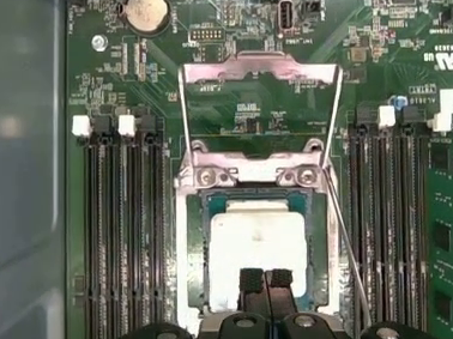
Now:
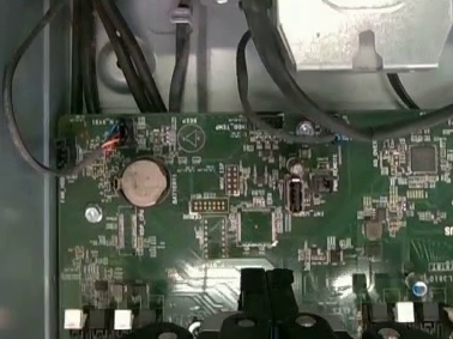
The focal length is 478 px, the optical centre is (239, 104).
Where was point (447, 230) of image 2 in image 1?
[426, 56]
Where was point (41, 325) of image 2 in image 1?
[50, 137]
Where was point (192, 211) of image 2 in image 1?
[191, 39]
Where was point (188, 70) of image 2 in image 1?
out of view
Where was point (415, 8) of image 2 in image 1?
out of view
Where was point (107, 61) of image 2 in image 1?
out of view
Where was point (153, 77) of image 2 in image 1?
out of view
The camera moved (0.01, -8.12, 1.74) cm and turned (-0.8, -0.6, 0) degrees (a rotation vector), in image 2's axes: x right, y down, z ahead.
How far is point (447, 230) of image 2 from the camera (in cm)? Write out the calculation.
Same point in image 1: (426, 56)
Lens distortion: small
With the camera's turn undone = (426, 56) rotated by (0.8, 0.6, 0) degrees = (432, 49)
Shift in y = 49 - 230 = -181 px
Pixels from centre = 49 - 104 = -55 px
Depth = (focal length * move down - pixels from centre * move ahead) / shift = (478 * (-8.12) - (-55) * 1.74) / (-181) = (-3881.36 - (-95.7)) / (-181) = -3785.66 / (-181) = 20.9 cm
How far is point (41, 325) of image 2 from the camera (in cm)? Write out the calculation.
Same point in image 1: (50, 137)
Lens distortion: small
With the camera's turn undone = (50, 137) rotated by (0.8, 0.6, 0) degrees = (56, 130)
Shift in y = 130 - 325 = -195 px
Pixels from centre = 130 - 104 = 26 px
Depth = (focal length * move down - pixels from centre * move ahead) / shift = (478 * (-8.12) - 26 * 1.74) / (-195) = (-3881.36 - 45.24) / (-195) = -3926.6 / (-195) = 20.1 cm
